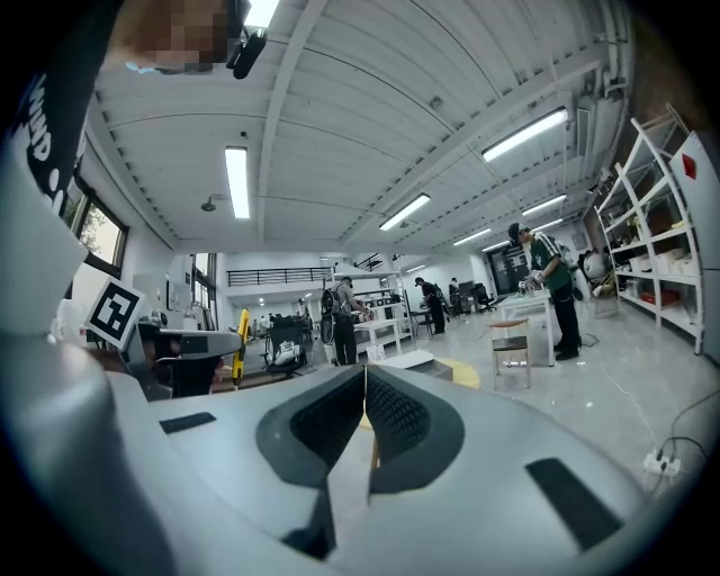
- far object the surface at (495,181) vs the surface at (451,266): the surface at (451,266)
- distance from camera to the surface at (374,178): 2.38 m
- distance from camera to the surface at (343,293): 2.65 m
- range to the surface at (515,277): 4.06 m
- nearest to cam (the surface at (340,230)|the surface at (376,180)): the surface at (376,180)
